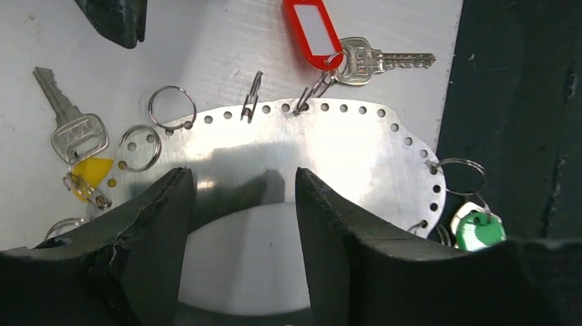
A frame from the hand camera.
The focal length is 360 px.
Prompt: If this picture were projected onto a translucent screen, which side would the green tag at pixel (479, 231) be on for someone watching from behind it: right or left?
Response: left

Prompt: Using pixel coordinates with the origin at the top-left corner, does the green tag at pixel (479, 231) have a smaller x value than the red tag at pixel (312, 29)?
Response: no

